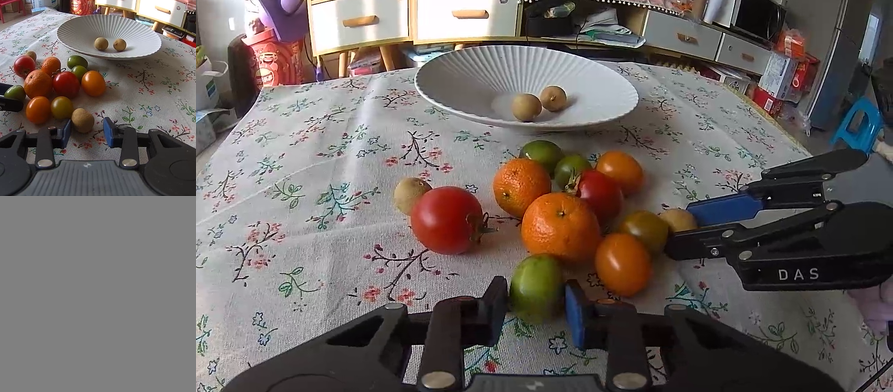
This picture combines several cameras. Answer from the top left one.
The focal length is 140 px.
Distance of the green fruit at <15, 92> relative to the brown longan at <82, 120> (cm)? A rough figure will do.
10 cm

